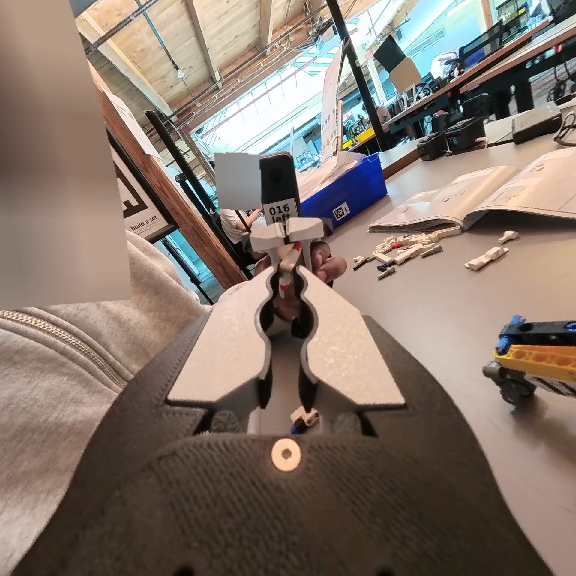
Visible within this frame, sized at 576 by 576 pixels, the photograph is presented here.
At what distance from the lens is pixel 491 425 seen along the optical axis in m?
0.14

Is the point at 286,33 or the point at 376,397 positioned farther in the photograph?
the point at 286,33

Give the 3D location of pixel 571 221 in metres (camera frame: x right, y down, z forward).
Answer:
(0.263, -0.062, 0.224)

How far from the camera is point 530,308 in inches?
7.02

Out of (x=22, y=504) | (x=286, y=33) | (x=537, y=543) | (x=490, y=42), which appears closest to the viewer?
(x=537, y=543)

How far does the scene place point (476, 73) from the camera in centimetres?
184.8

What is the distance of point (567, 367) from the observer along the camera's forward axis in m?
0.10

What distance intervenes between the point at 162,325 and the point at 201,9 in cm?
520.3

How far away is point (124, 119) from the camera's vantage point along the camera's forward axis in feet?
4.99

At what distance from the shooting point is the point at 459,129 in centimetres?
55.9

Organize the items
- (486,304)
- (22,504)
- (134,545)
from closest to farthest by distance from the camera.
(134,545), (22,504), (486,304)

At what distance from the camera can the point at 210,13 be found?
3.59 meters

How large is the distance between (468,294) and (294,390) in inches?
7.34

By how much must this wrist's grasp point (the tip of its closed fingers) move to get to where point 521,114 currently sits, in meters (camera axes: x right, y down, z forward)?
(0.493, -0.351, 0.357)

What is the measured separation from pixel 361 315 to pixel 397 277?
0.23 m

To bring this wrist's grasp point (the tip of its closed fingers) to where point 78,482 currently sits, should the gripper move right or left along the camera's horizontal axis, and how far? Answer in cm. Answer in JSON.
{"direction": "left", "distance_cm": 4.2}

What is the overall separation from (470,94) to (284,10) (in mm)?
4645

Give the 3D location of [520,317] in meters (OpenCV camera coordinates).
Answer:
(0.119, 0.015, 0.124)

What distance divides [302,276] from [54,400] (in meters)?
0.18

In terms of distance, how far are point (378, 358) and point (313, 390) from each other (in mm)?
23

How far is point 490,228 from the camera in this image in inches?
11.10

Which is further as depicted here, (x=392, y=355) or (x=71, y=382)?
(x=71, y=382)

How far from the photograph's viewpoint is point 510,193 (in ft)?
0.87

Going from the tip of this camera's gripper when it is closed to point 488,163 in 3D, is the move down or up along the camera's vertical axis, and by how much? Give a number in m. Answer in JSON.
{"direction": "up", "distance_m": 0.208}

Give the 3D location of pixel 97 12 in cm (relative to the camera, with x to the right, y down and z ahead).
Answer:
(-211.5, -305.8, 268.1)

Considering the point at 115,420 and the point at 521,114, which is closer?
the point at 115,420

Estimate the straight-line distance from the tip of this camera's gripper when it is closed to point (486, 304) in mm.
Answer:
174
